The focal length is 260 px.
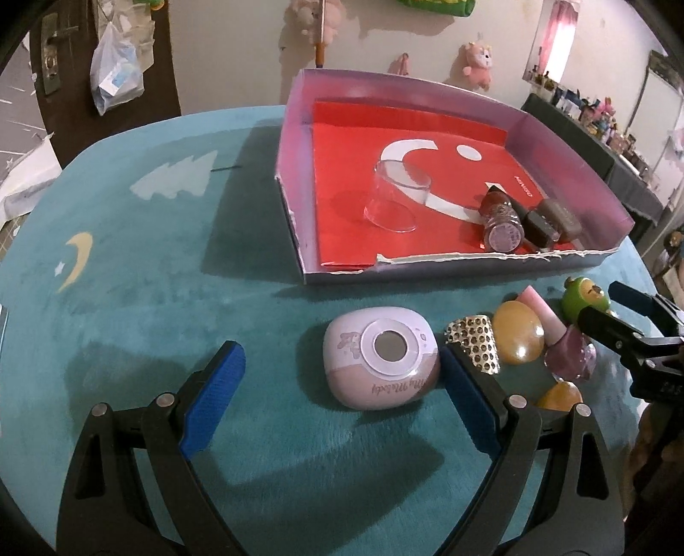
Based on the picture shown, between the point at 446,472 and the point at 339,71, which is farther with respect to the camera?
the point at 339,71

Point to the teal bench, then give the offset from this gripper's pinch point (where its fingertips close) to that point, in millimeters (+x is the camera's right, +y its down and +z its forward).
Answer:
(171, 300), offset (-96, -19, -1)

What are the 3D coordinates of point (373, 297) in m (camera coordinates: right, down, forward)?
(0.018, 0.013, 0.142)

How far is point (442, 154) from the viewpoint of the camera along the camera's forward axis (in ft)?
0.82

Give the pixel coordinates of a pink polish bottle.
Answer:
[564, 347]

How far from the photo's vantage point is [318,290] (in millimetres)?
141

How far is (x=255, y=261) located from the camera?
0.15 meters

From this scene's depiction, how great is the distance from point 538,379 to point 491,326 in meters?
0.05

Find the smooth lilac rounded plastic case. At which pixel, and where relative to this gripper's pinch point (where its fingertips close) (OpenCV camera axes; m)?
[381, 364], offset (0.016, 0.001, -0.033)

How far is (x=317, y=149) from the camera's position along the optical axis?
22.6 cm

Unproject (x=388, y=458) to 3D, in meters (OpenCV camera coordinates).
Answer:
(0.022, 0.082, 0.094)

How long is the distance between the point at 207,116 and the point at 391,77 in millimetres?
245

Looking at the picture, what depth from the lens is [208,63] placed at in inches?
31.45

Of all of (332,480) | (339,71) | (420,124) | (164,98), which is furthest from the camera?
(164,98)

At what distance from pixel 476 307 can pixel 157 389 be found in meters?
0.18

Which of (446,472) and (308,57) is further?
(308,57)

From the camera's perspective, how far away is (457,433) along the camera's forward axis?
10.1 centimetres

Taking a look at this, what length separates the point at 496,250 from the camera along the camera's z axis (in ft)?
0.53

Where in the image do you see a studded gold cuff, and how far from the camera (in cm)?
[473, 342], 10.9 cm

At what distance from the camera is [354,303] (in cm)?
13.9

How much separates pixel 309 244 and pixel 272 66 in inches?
46.67
